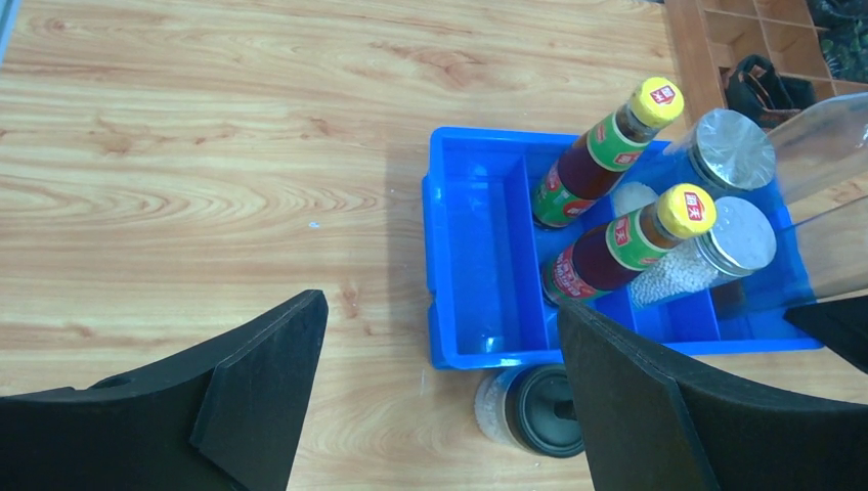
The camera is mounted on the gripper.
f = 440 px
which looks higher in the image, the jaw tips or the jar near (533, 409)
the jaw tips

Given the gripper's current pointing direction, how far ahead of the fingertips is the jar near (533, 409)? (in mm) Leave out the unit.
24

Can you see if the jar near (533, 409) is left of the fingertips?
no

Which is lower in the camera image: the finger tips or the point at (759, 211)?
the finger tips

